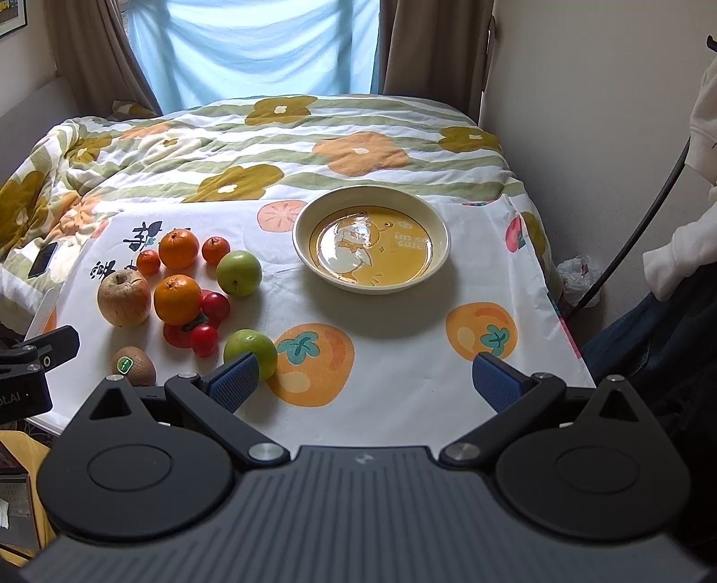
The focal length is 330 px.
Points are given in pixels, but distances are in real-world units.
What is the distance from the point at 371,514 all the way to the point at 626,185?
932 millimetres

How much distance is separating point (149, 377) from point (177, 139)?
108.1 centimetres

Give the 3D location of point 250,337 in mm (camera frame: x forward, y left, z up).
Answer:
(298, 105, -58)

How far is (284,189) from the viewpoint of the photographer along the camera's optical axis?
0.816m

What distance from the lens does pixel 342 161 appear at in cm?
93.3

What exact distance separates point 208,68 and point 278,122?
0.722 m

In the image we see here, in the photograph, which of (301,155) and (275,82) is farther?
(275,82)

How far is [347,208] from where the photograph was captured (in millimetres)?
489

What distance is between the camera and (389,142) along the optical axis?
3.382 feet

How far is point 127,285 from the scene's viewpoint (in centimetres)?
31.3

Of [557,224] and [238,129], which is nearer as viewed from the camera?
[557,224]

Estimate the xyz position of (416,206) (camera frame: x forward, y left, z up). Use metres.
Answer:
(0.472, -0.078, 0.100)

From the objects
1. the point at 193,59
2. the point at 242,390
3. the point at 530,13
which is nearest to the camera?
the point at 242,390

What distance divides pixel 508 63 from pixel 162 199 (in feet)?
4.527

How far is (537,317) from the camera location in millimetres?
329

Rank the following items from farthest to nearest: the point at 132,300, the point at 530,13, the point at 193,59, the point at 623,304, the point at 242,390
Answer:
1. the point at 193,59
2. the point at 530,13
3. the point at 623,304
4. the point at 132,300
5. the point at 242,390

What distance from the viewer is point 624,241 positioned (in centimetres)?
66.4

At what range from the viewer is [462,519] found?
3.9cm

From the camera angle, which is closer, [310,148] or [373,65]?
[310,148]

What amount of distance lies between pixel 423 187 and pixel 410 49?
878 mm

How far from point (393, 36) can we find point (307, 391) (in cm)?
149.5

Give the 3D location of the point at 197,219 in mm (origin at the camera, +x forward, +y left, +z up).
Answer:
(480, 261, 90)

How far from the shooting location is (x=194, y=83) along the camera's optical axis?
54.56 inches
